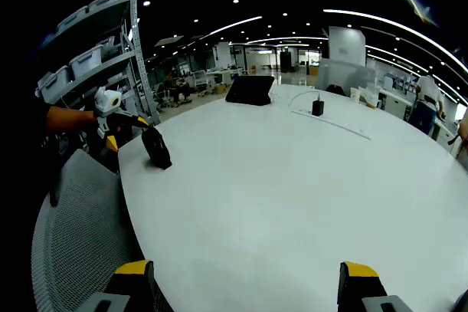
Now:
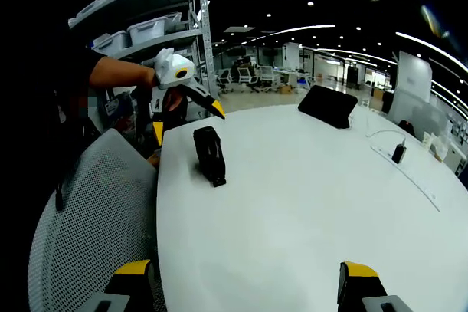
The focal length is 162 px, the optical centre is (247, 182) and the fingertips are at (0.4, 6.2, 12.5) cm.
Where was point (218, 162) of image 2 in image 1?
[163, 151]
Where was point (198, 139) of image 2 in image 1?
[145, 138]
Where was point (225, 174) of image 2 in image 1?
[170, 158]
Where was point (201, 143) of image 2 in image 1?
[148, 141]
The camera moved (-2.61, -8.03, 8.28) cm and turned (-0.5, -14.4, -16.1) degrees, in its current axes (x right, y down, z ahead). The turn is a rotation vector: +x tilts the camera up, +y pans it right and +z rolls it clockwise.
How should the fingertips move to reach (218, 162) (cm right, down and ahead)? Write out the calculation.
Match in image 1: (163, 151)
Lens distortion: too large to triangulate
Depth by eye ≈ 28.6 cm
Right of the camera ≈ -5.1 cm
Down from the camera ≈ -3.7 cm
Offset = (right, down, depth) - fingertips = (-5.1, -3.7, 28.6) - (0.4, 6.2, 12.5) = (-5.5, -9.9, 16.1) cm
Would the fingertips close on that exact spot? no
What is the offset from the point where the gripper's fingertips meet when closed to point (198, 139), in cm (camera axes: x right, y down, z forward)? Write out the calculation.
Match in image 1: (145, 138)
Lens distortion: too large to triangulate
Depth by eye ≈ 28.4 cm
Right of the camera ≈ -9.0 cm
Down from the camera ≈ -8.1 cm
Offset = (right, down, depth) - fingertips = (-9.0, -8.1, 28.4) - (0.4, 6.2, 12.5) = (-9.4, -14.3, 15.9) cm
Would the fingertips close on that exact spot? no
